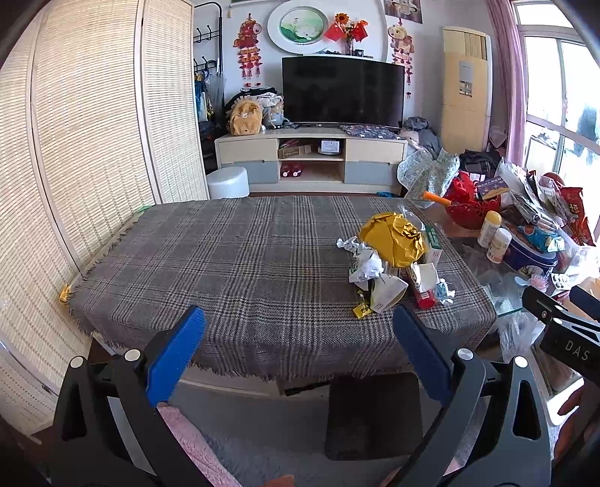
[INFO] deeper of pixel <128, 295> and pixel <213, 68>: pixel <213, 68>
[INFO] deeper of pixel <258, 375> and pixel <222, 102>: pixel <222, 102>
[INFO] deeper of pixel <445, 138> and pixel <331, 247>: pixel <445, 138>
[INFO] sensor-to-pixel <302, 162> distance (meters): 1.86
[INFO] pixel <213, 68> ↔ pixel <445, 138> distance (meters): 2.19
[INFO] measured distance pixel <331, 247> to pixel <258, 375> (meters): 0.32
[INFO] 3D dist pixel <302, 162> to pixel <128, 295> (meters): 1.71
